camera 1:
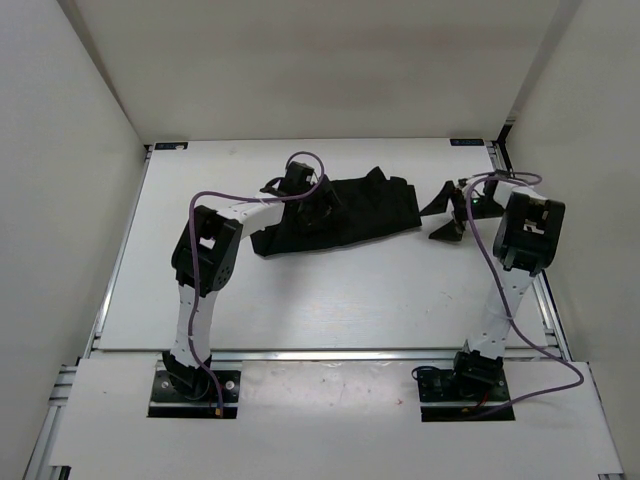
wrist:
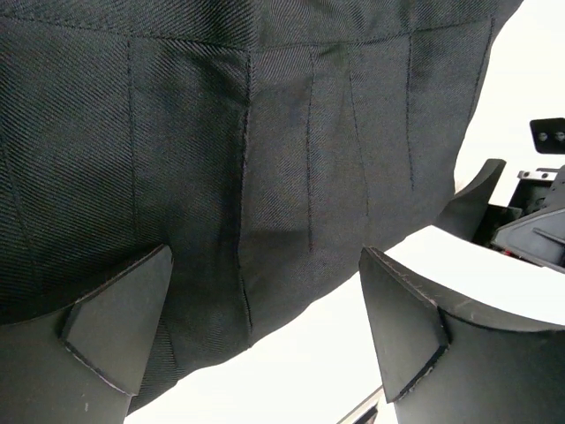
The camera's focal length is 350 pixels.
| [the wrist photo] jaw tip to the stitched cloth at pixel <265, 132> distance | 0.052 metres. |
